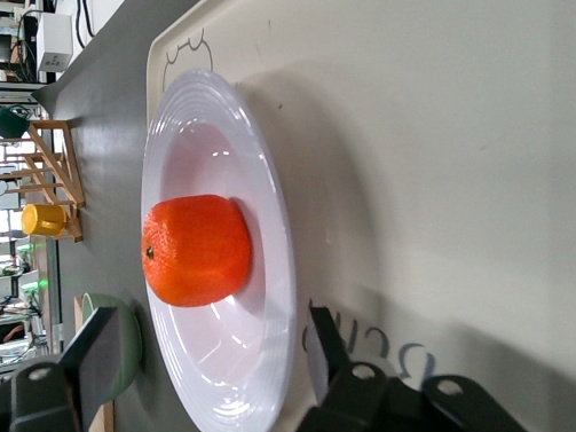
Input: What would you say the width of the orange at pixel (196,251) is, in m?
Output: Approximately 0.065 m.
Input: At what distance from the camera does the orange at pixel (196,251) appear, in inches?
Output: Approximately 9.7 in.
